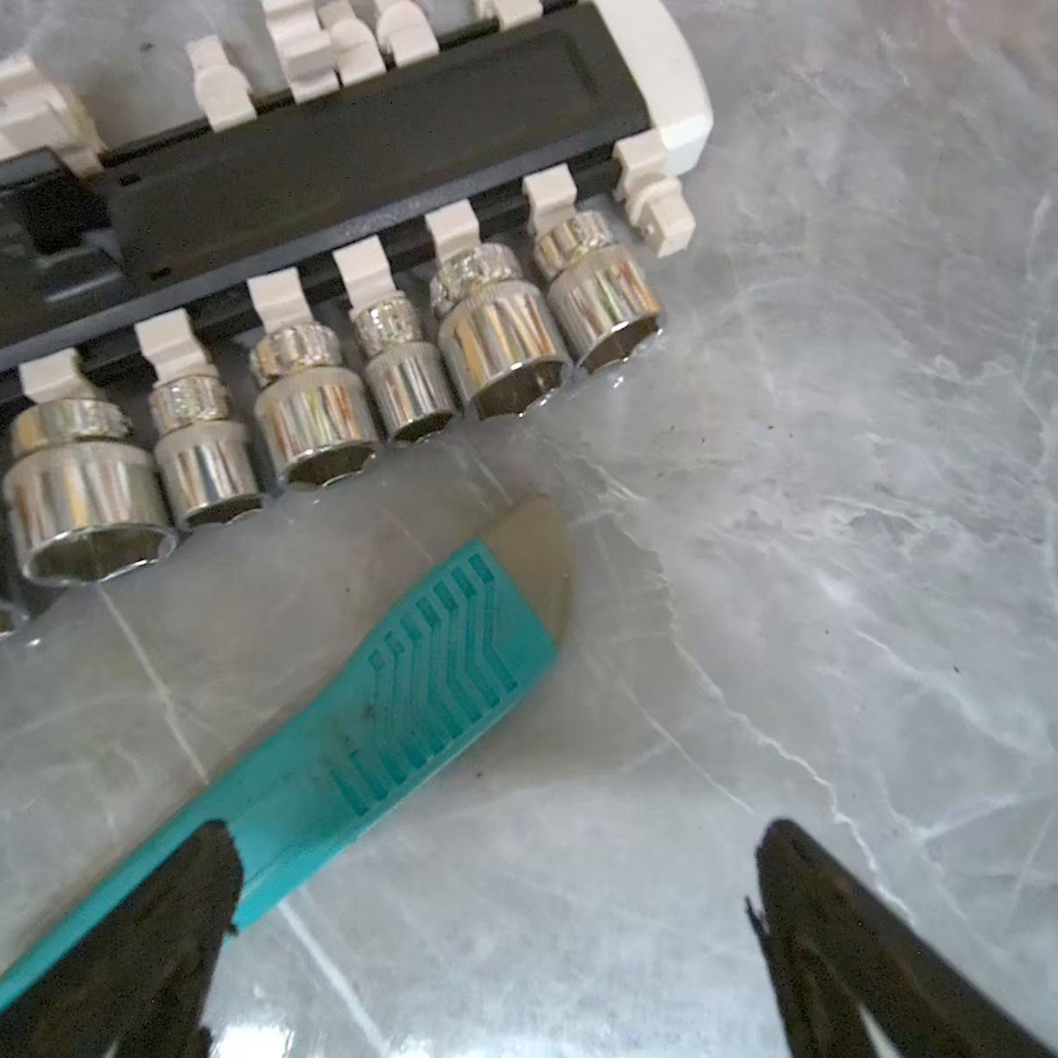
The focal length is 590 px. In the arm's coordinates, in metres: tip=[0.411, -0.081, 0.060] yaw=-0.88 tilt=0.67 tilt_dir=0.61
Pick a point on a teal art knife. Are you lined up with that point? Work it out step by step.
Teal art knife: pixel (386, 725)
Going straight down, the gripper lands at: (483, 790)
Error right in the image ≈ -0.021 m
Error up in the image ≈ 0.016 m
Image right, in the arm's axes = (cos(yaw), sin(yaw)) = (cos(-0.88), sin(-0.88)) = (0.637, -0.771)
Image up, in the arm's axes = (-sin(yaw), cos(yaw)) = (0.771, 0.637)
Move = error right × image right + error up × image up = -0.021 × (0.637, -0.771) + 0.016 × (0.771, 0.637) = (-0.001, 0.026) m
New position = tip + move = (0.411, -0.081) + (-0.001, 0.026) = (0.410, -0.055) m
Distance to move = √((-0.001)² + 0.026²) = 0.026 m
Lined up (within 0.02 m)? 0.026 ≥ 0.02, so no
